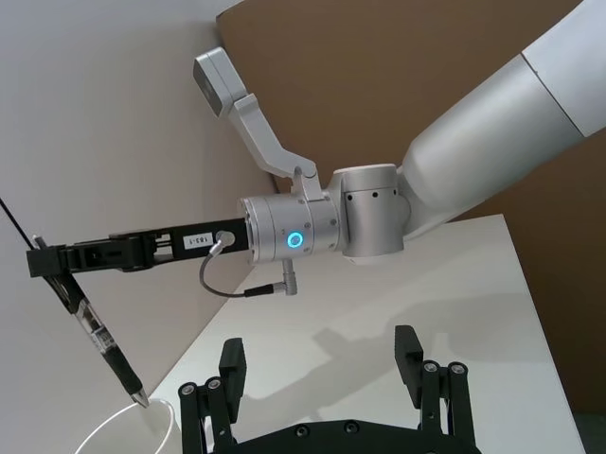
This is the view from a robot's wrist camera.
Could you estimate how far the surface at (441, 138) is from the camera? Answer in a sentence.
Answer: In camera coordinates, the surface at (441, 138) has a depth of 297 mm.
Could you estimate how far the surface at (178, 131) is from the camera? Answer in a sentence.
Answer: In camera coordinates, the surface at (178, 131) has a depth of 678 mm.
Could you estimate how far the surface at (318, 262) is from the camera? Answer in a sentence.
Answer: In camera coordinates, the surface at (318, 262) has a depth of 773 mm.
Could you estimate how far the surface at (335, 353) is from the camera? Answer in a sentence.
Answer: In camera coordinates, the surface at (335, 353) has a depth of 497 mm.
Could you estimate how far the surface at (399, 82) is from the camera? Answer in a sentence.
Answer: In camera coordinates, the surface at (399, 82) has a depth of 728 mm.
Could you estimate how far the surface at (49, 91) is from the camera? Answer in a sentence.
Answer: In camera coordinates, the surface at (49, 91) has a depth of 478 mm.
